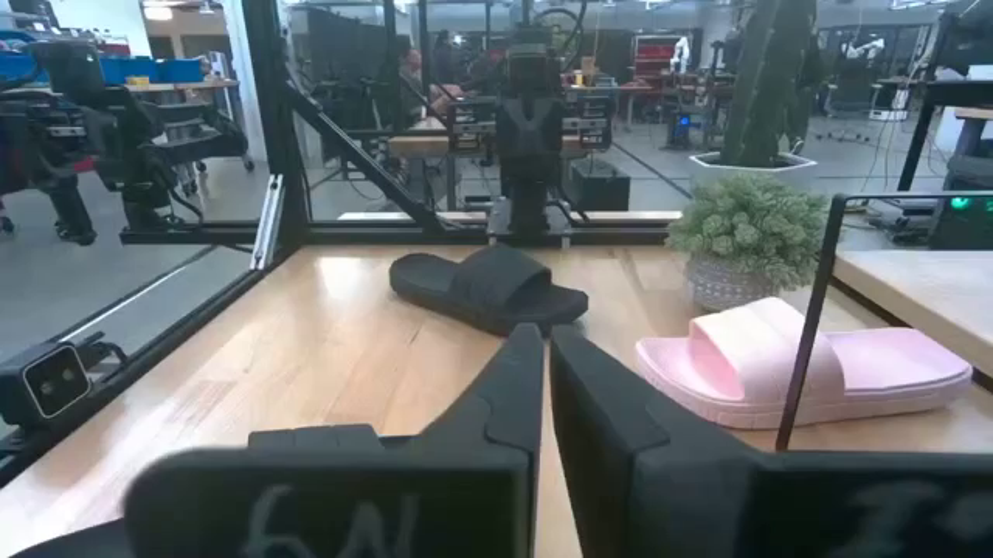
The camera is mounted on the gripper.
does the pink slide seen at (x=880, y=372) fall within 30 cm of gripper tips
Write 1 for yes and 0 for no.
0
how far r the fingers from the black slide seen at (x=494, y=292)
about 38.8 cm
How far do I shift left or right to line up with the textured footbed seen at (x=543, y=304)?
right: 3.8 cm
Along the approach axis, how far is the textured footbed seen at (x=543, y=304) ahead of the jaws?
about 36.3 cm
